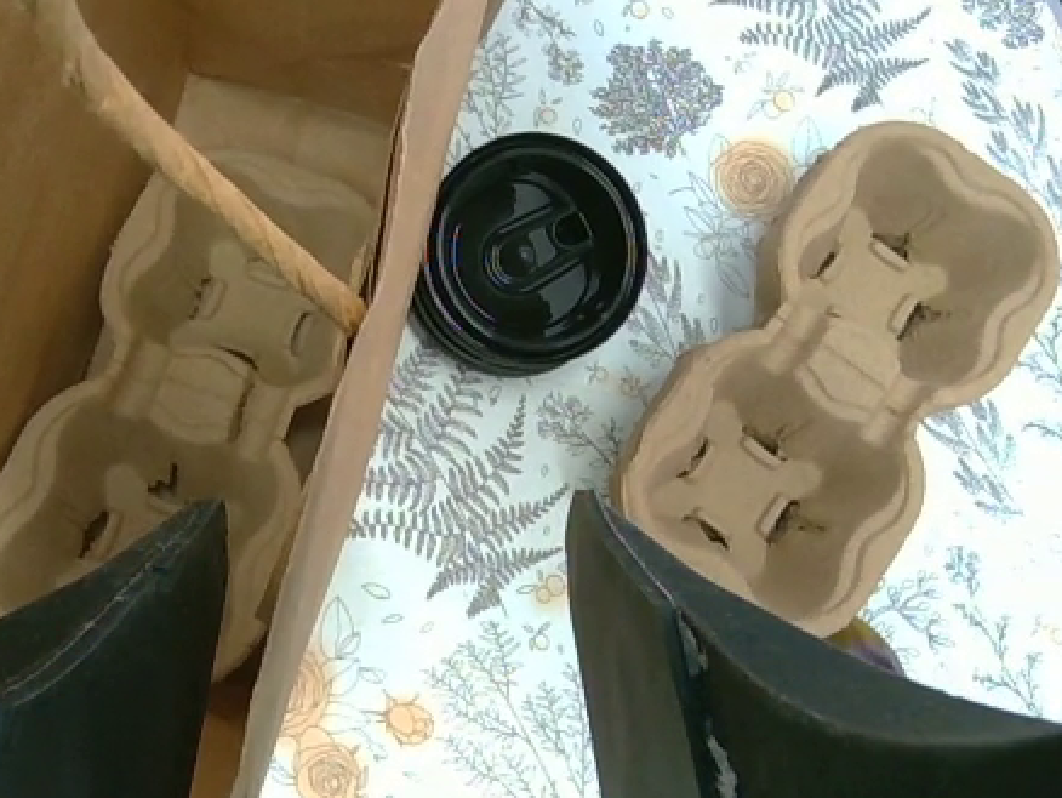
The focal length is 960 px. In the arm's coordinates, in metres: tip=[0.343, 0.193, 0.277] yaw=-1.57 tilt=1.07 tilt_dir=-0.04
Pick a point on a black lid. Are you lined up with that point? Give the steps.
Black lid: at (537, 243)
Going straight down, the gripper lands at: (360, 562)
Offset right in the picture ≈ 0.069 m
Offset up in the picture ≈ 0.128 m
Picture right, in the arm's axes = (cos(yaw), sin(yaw)) = (cos(-1.57), sin(-1.57)) = (0.001, -1.000)
Picture up, in the arm's axes = (-sin(yaw), cos(yaw)) = (1.000, 0.001)
Move = offset right * picture right + offset up * picture up = 0.069 * (0.001, -1.000) + 0.128 * (1.000, 0.001) = (0.128, -0.069) m
Target = tip + move = (0.343, 0.193) + (0.128, -0.069) = (0.471, 0.124) m
Distance to move = sqrt(0.128^2 + (-0.069)^2) = 0.145 m
Lined up (within 0.02 m)? 0.145 >= 0.02, so no
